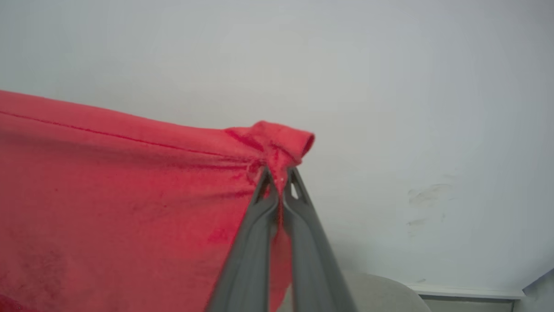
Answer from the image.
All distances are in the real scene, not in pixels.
The direct distance between the spot at column 427, row 60 and the spot at column 341, row 127 works out to 16.2 cm.
The spot at column 427, row 60 sits 33.7 cm from the camera.
In this image, the depth of the spot at column 410, row 47 is roughly 32.9 cm.
The distance from the camera to the spot at column 232, row 30 is 33.1 cm.
The depth at the spot at column 359, row 55 is 34.0 cm.
The camera sees the spot at column 341, row 127 at a depth of 40.5 cm.
The spot at column 466, row 148 appears at a camera distance of 41.1 cm.
